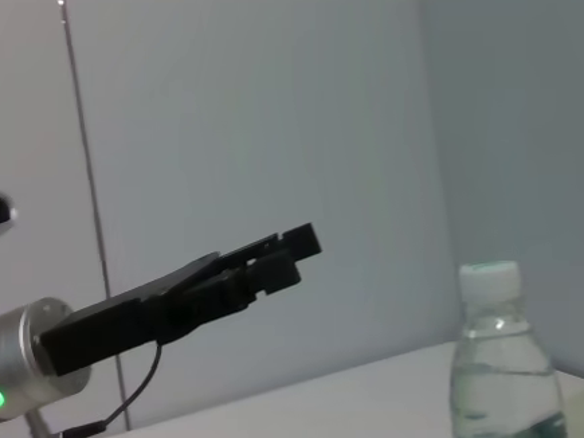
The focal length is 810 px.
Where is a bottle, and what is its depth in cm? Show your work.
Position in the image: (506, 394)
Edges: (451, 376), (550, 366)
Apparent size = √((550 - 451)² + (376 - 366)²) = 100 px
True size ≈ 5.2 cm
Distance = focal length · true size / apparent size = 810 · 5.2 / 100 = 42.1 cm
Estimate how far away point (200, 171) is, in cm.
84.1
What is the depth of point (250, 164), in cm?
86.4
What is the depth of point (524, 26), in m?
0.771
